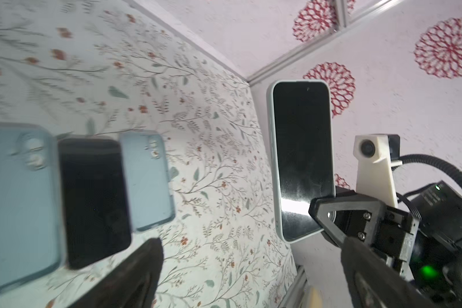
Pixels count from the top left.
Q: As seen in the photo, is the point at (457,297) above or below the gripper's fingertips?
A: below
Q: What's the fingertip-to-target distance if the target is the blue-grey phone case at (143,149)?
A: approximately 30.8 centimeters
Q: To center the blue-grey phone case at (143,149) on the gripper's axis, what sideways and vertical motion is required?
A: left 18.4 centimeters and down 7.8 centimeters
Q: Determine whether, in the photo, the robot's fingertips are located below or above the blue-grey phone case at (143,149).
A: below
